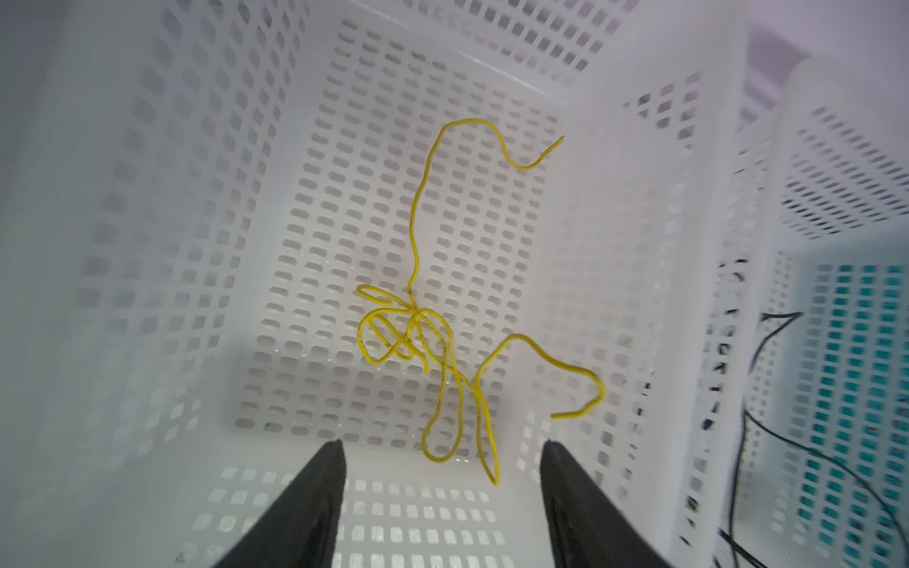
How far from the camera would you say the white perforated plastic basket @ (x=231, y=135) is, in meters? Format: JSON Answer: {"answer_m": 0.155}
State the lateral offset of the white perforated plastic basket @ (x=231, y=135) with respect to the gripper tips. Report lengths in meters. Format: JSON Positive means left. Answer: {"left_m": 0.102}
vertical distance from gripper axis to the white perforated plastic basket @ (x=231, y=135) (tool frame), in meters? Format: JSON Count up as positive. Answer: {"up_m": 0.077}
